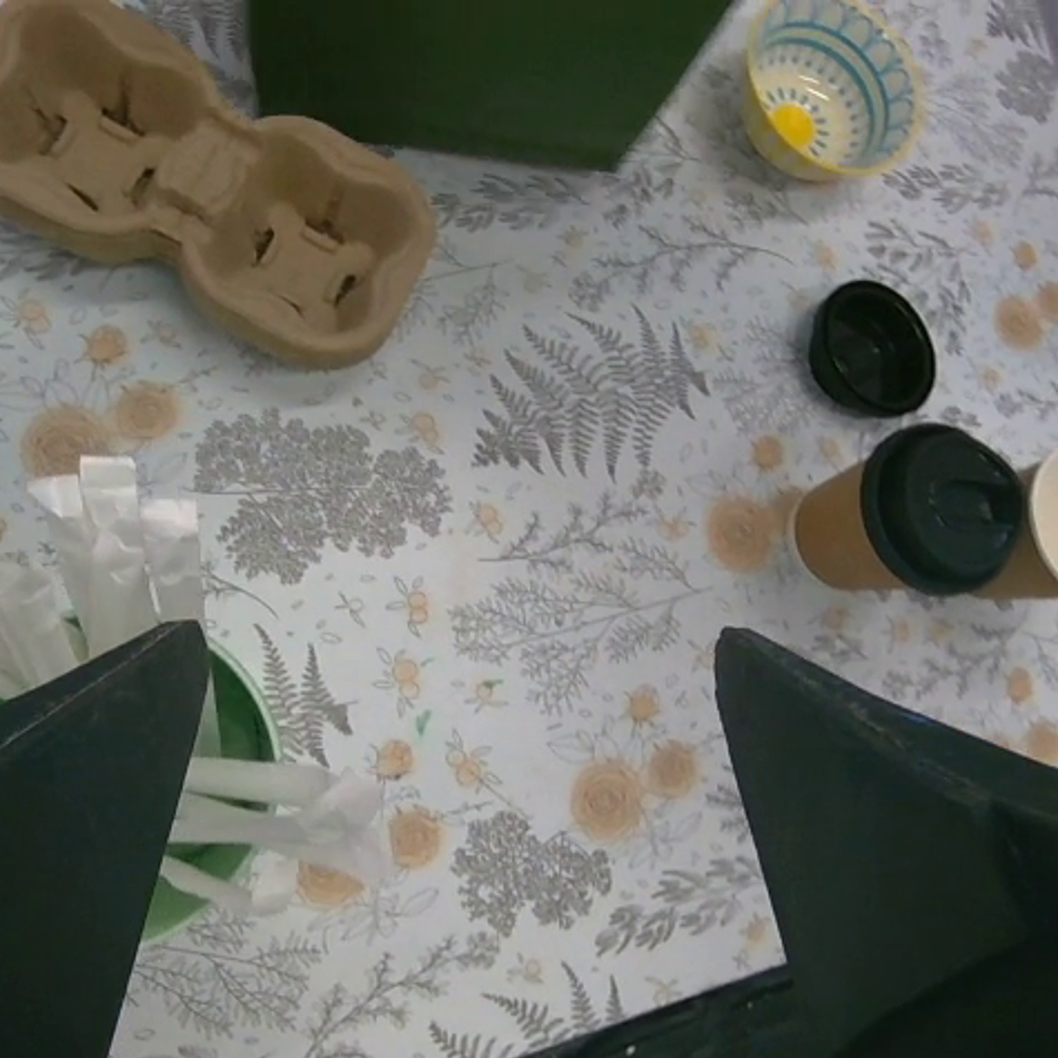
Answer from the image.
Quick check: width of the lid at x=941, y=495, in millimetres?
82
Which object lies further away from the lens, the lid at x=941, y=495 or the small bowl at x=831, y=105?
small bowl
